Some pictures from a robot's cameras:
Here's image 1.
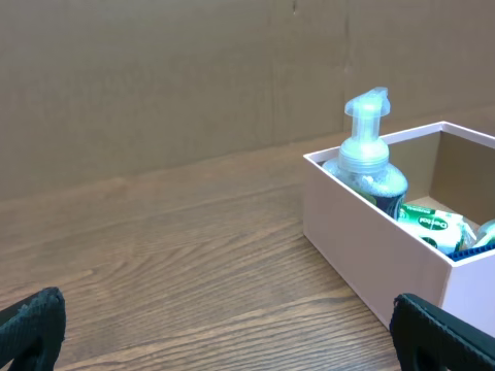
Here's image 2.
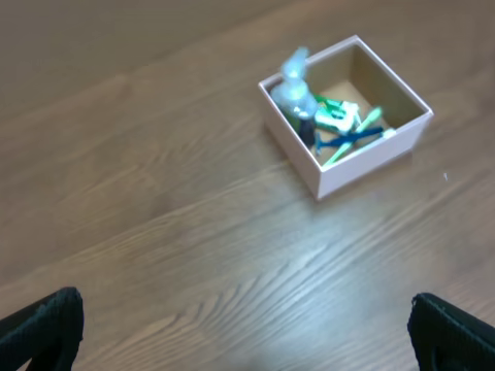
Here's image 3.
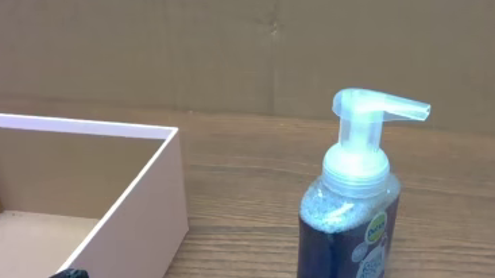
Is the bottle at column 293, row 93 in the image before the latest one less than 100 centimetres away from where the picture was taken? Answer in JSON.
{"value": true}
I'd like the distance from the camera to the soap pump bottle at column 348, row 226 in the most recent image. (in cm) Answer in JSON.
{"value_cm": 25.9}
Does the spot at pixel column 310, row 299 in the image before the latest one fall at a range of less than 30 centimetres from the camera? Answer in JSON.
{"value": false}
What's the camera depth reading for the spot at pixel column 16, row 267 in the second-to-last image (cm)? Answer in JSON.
{"value_cm": 56.9}
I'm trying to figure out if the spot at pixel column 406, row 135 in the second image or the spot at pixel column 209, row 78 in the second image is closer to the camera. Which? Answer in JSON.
{"value": "spot at pixel column 406, row 135 in the second image"}
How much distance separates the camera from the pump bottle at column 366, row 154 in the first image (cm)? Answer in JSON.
{"value_cm": 29.2}
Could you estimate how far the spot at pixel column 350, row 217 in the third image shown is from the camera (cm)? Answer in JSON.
{"value_cm": 25.9}
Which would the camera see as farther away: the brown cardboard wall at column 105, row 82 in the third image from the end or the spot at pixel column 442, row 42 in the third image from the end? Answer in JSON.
{"value": "spot at pixel column 442, row 42 in the third image from the end"}
